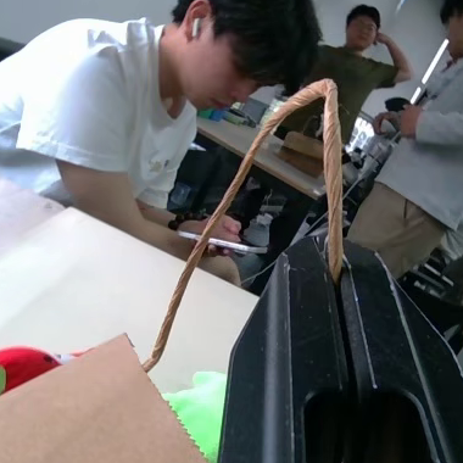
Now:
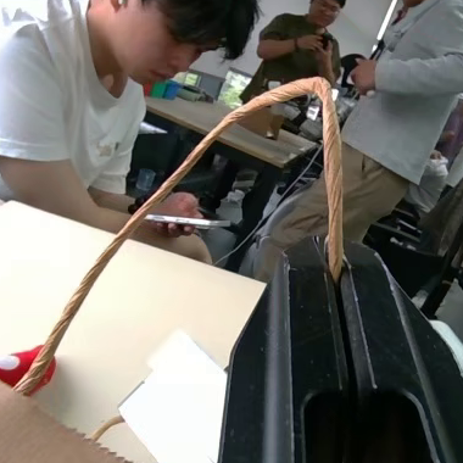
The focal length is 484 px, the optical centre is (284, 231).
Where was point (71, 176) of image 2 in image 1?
[124, 187]
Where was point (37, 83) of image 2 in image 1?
[107, 100]
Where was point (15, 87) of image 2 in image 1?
[88, 101]
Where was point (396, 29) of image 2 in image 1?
[443, 78]
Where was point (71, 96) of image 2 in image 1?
[135, 114]
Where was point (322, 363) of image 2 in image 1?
on the gripper
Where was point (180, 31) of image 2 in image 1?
[246, 67]
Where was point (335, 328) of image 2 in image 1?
on the gripper
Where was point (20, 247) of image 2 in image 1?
[77, 252]
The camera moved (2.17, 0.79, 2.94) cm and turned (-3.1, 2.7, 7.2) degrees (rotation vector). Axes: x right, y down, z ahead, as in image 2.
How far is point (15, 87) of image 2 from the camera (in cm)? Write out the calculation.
Same point in image 1: (88, 101)
Lens distortion: too large to triangulate
Depth ≈ 64.5 cm
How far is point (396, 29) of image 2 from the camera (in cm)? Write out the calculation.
Same point in image 1: (443, 78)
Lens distortion: small
With the camera's turn undone = (443, 78) rotated by (3.1, -2.7, -7.2) degrees = (399, 33)
Shift in y = 33 − 29 = 4 px, too small to triangulate
Depth ≈ 152.5 cm
